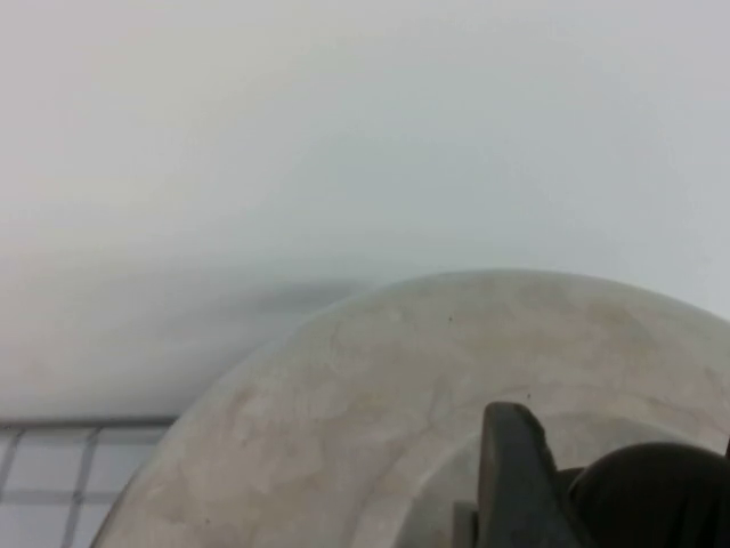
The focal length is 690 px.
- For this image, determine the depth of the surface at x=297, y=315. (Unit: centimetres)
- Around 45.5 centimetres.
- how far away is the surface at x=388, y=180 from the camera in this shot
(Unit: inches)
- 15.2 inches from the camera.
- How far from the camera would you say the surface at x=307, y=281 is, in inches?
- 17.1 inches.
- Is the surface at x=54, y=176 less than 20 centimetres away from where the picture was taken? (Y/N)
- N
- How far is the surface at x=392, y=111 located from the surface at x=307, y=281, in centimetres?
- ~12.8 centimetres
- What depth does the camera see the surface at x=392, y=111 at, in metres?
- The surface at x=392, y=111 sits about 0.357 metres away.
